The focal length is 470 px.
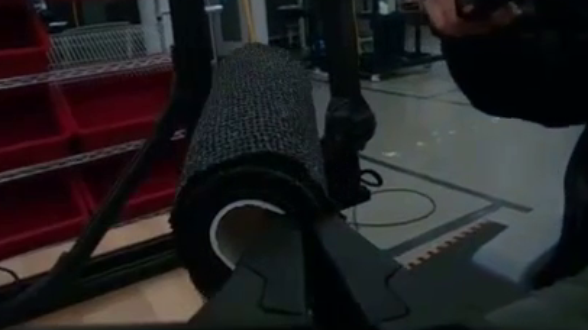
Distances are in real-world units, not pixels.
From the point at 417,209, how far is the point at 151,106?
1481mm

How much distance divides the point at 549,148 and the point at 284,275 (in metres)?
3.73

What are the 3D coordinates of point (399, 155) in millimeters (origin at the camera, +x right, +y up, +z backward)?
(741, 69, -3373)

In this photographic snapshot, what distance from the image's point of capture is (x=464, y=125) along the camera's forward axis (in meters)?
4.01

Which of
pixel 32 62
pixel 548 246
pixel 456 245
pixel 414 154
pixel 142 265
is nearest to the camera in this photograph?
pixel 142 265

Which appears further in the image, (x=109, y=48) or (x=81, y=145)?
(x=109, y=48)

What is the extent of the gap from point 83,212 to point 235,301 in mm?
2051

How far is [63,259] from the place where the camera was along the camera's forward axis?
1.884ft

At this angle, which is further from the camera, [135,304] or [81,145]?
[81,145]

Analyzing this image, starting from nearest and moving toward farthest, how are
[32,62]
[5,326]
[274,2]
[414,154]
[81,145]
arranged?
[5,326], [32,62], [81,145], [414,154], [274,2]

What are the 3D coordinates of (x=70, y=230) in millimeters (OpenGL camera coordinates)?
(-904, -266, -1854)

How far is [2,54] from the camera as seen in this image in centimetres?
160.9

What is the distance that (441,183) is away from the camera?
2.87m

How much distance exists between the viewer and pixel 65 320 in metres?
0.55

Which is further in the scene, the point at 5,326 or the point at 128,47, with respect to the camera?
the point at 128,47

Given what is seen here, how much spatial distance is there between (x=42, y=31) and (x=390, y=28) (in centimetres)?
463.4

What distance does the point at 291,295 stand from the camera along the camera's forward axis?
6.6 centimetres

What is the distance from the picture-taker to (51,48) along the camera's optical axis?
1.76m

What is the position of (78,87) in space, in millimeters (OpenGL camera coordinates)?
(-947, 341, -2005)

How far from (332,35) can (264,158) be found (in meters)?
0.61

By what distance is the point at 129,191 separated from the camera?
0.59 meters

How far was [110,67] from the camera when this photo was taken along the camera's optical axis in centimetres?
204.7

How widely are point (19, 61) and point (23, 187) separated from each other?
505mm
